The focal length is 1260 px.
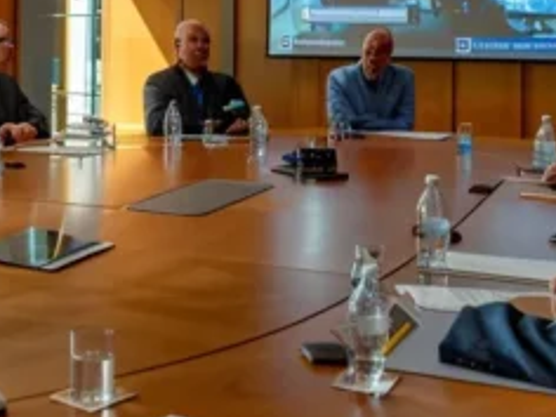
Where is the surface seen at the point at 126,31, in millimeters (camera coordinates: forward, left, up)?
(9231, 1119, 1298)

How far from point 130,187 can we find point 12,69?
578 cm

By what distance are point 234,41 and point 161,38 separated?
55cm

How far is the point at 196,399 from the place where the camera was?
1.83 m

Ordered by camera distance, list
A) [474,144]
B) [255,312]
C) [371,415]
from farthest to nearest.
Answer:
1. [474,144]
2. [255,312]
3. [371,415]

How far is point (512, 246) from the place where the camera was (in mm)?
3325

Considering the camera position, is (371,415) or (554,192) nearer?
(371,415)

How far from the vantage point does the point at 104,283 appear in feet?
8.65

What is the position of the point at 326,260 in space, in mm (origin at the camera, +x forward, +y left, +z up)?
(3022, -100, -118)

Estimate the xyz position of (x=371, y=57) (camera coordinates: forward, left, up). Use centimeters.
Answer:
(711, -48, 83)

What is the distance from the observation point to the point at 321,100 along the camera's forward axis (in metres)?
8.92

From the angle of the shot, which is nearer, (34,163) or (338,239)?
(338,239)

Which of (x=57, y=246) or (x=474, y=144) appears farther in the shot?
(x=474, y=144)

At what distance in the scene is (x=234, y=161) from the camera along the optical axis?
520 cm

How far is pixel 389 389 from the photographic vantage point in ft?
6.31

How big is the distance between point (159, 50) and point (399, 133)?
114 inches

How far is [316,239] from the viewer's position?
332 cm

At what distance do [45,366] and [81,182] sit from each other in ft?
7.97

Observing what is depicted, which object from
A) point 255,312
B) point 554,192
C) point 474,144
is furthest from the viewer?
point 474,144

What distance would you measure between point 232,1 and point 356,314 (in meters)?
7.23

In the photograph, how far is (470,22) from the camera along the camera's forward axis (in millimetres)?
8559

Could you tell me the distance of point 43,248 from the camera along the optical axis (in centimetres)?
294

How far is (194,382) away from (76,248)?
1116 millimetres
